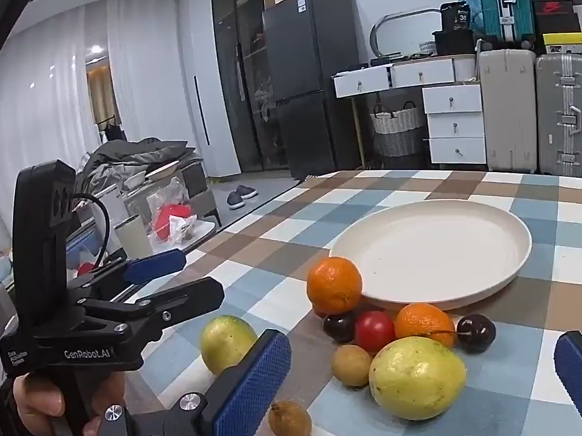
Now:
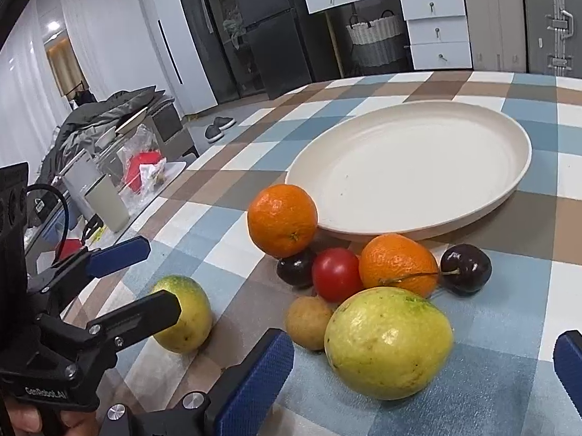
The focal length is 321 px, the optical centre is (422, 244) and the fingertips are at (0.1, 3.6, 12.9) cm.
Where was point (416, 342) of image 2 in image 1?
[441, 372]
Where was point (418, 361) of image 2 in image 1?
[441, 386]
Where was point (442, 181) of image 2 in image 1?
[459, 267]
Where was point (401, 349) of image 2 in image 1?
[431, 375]
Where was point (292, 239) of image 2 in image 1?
[343, 300]
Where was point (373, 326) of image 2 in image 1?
[411, 358]
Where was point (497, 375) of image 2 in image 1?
[499, 410]
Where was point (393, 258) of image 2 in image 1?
[423, 318]
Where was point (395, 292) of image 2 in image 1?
[426, 339]
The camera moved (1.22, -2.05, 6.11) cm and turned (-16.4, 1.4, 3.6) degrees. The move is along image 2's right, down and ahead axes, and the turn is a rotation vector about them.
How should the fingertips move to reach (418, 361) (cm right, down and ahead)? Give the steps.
In image 1: (441, 386)
Lens distortion: too large to triangulate
Estimated depth ≈ 13.2 cm
Right of the camera ≈ -0.2 cm
Down from the camera ≈ 5.0 cm
From the fingertips = (right, down, depth) - fingertips = (-0.2, 5.0, 13.2) - (0.1, 3.6, 12.9) = (-0.3, 1.4, 0.3) cm
Is that point where the fingertips would close? maybe
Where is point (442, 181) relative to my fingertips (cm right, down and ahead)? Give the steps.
In image 1: (459, 267)
Lens distortion: small
With the camera's turn undone = (459, 267) rotated by (16.4, -1.4, -3.6) degrees = (450, 172)
Shift in y = 172 - 181 = -9 px, too small to triangulate
Estimated depth ≈ 28.5 cm
Right of the camera = (x - centre x) * depth / focal length = (442 - 422) * 28.5 / 321 = 1.8 cm
Down from the camera = (y - centre y) * depth / focal length = (181 - 244) * 28.5 / 321 = -5.6 cm
From the fingertips = (right, down, depth) - fingertips = (1.8, -5.6, 28.5) - (0.1, 3.6, 12.9) = (1.7, -9.2, 15.6) cm
Is that point where the fingertips would close? no
